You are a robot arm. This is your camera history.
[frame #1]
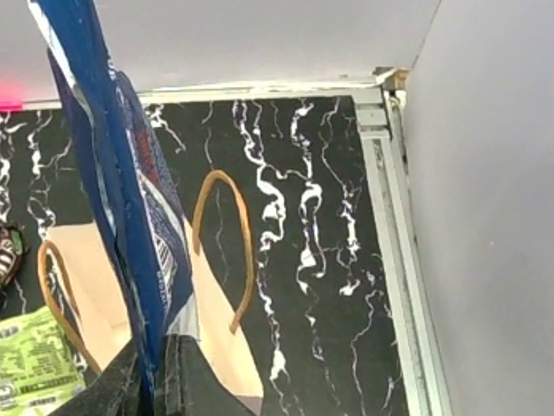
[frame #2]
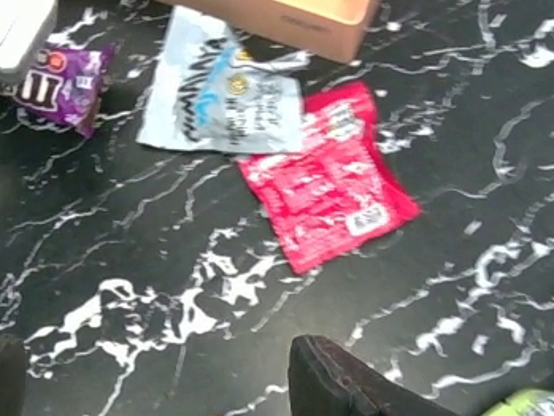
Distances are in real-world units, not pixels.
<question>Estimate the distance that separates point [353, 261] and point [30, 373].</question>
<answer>Somewhere around 8.1 in.</answer>
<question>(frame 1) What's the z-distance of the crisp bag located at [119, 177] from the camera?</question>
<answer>Somewhere near 4.6 in.</answer>
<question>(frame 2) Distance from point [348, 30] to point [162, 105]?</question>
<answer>Best guess: 4.8 in.</answer>
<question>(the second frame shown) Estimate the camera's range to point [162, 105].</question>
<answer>It's 16.1 in away.</answer>
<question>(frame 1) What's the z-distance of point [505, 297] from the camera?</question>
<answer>The depth is 19.4 in.</answer>
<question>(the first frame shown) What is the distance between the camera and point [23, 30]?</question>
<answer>It's about 24.1 in away.</answer>
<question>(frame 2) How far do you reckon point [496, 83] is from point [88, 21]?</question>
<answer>approx 10.7 in</answer>
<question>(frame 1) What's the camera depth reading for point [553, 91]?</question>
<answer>Approximately 17.2 in.</answer>
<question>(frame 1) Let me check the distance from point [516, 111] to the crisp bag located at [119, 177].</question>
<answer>16.6 in or so.</answer>
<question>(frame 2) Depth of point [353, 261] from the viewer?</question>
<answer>It's about 15.0 in away.</answer>
